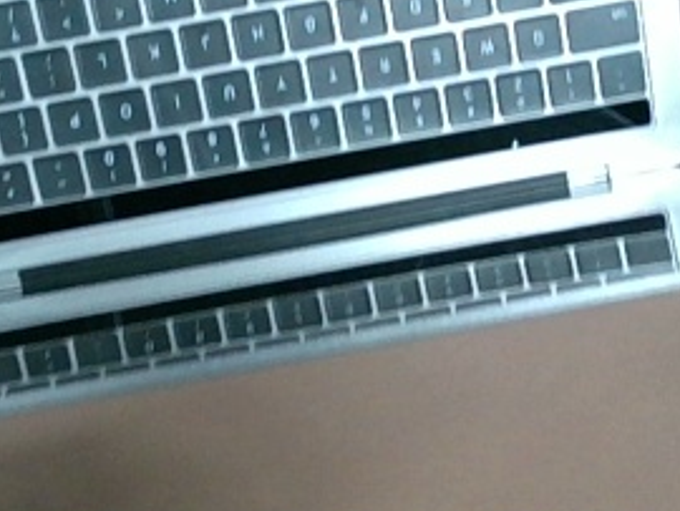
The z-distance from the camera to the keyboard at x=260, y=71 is 34.7 cm.
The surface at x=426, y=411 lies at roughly 38.2 cm from the camera.
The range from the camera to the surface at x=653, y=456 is 39.0 cm.
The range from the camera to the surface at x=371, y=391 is 37.9 cm.
